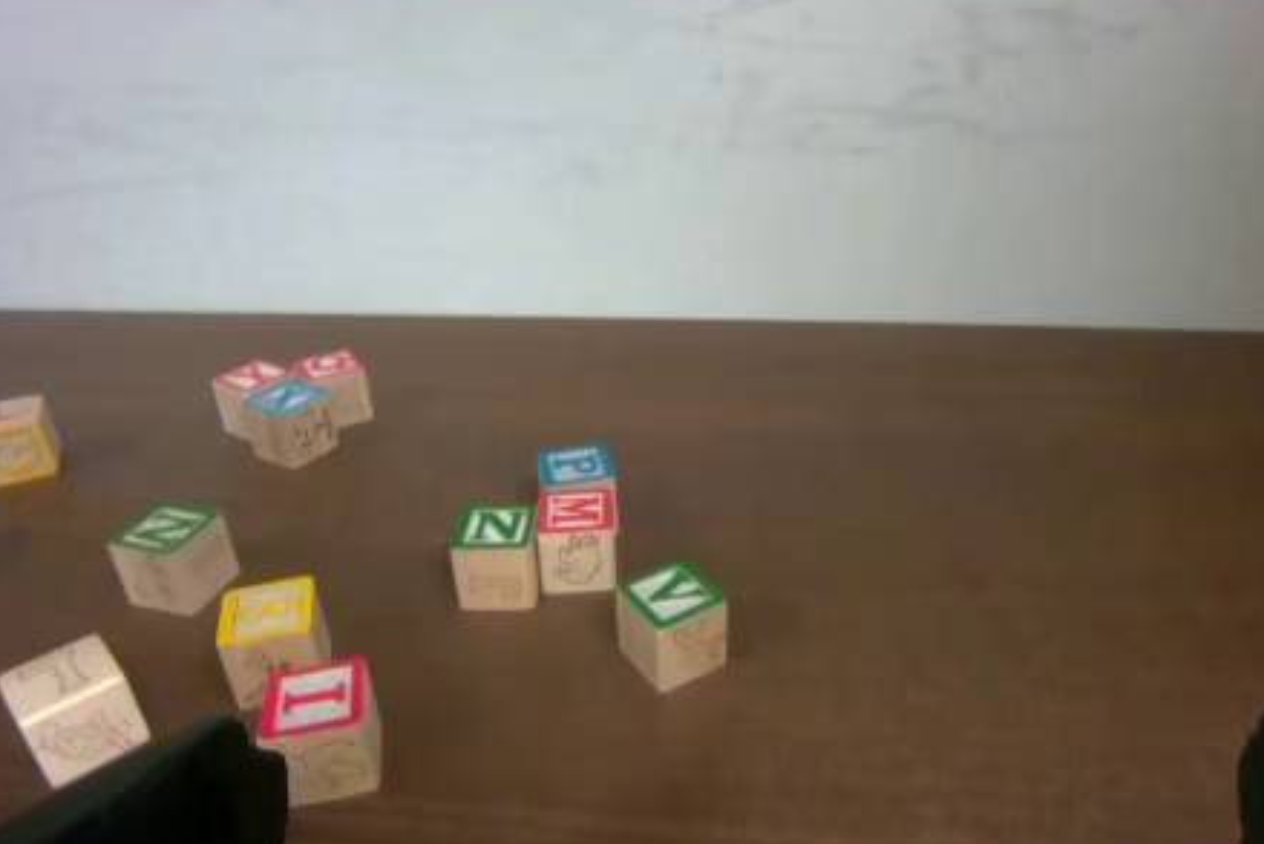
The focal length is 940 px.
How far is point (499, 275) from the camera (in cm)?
61.6
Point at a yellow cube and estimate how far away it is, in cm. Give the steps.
Position in the image: (10, 433)
Endpoints: (3, 402), (19, 478)
Size in pixels = √((19 - 3)² + (478 - 402)²) = 78 px
Physical size ≈ 3.7 cm
Depth = focal length · physical size / size in pixels = 940 · 3.7 / 78 = 44.6 cm
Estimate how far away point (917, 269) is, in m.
0.606
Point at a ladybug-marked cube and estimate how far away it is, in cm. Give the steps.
Position in the image: (669, 603)
Endpoints: (651, 572), (696, 678)
Size in pixels = √((696 - 651)² + (678 - 572)²) = 115 px
Physical size ≈ 4.1 cm
Depth = focal length · physical size / size in pixels = 940 · 4.1 / 115 = 33.5 cm
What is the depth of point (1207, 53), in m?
0.534
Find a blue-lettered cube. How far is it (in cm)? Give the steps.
Position in the image: (283, 410)
Endpoints: (279, 383), (301, 464)
Size in pixels = √((301 - 279)² + (464 - 383)²) = 84 px
Physical size ≈ 4.2 cm
Depth = focal length · physical size / size in pixels = 940 · 4.2 / 84 = 47.0 cm
